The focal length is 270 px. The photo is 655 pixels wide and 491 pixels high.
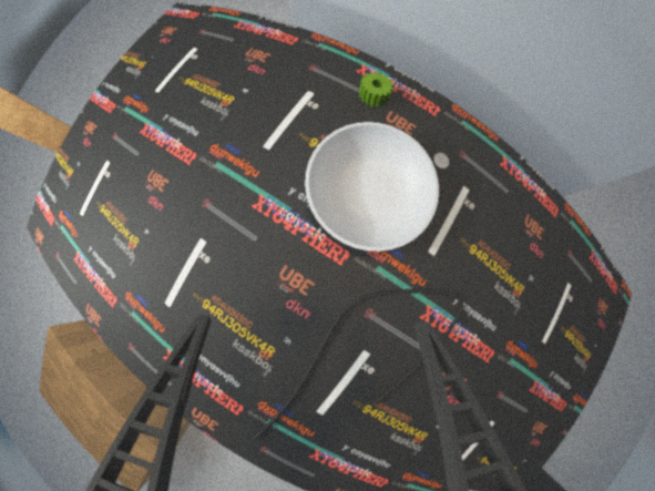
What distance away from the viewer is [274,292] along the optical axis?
0.273m

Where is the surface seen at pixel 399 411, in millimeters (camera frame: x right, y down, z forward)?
(84, 189, 261)

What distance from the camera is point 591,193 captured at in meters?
1.203

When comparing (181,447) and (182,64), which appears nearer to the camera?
(182,64)

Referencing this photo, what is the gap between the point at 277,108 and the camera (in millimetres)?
290

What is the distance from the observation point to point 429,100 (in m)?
0.289

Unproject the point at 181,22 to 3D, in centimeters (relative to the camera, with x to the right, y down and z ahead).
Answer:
(-25.0, -39.2, 30.9)

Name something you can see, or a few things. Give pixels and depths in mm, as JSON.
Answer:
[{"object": "coin", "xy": [441, 161], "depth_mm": 281}, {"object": "bowl", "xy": [371, 186], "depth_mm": 277}, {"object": "gear", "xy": [376, 93], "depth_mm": 265}]

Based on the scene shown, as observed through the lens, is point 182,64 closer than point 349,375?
No

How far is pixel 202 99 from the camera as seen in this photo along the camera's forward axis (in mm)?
293

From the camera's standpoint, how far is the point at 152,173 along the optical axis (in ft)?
0.937

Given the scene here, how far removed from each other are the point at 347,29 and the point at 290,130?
60.9 cm

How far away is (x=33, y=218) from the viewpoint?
11.23 inches

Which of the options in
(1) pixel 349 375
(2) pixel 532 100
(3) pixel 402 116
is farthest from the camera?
(2) pixel 532 100

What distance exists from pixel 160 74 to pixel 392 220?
398mm

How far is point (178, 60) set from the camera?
0.985 ft

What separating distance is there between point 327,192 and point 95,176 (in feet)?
1.133

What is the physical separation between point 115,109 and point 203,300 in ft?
1.121
